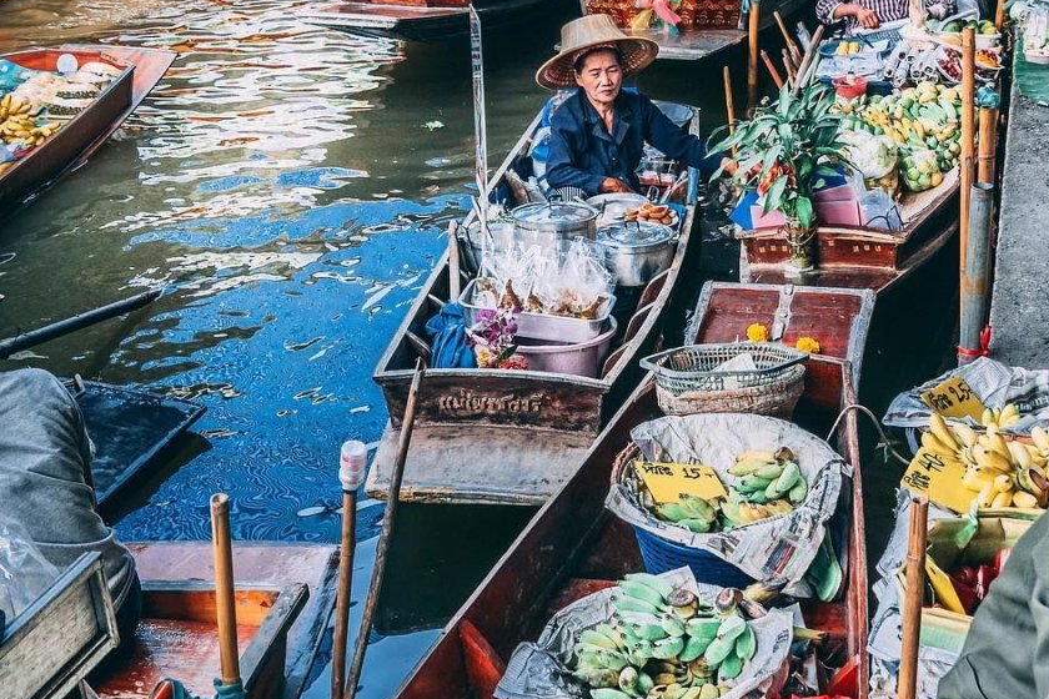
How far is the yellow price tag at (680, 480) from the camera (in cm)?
420.7
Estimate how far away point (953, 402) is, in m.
4.180
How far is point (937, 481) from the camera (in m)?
3.609
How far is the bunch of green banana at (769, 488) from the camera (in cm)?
431.2
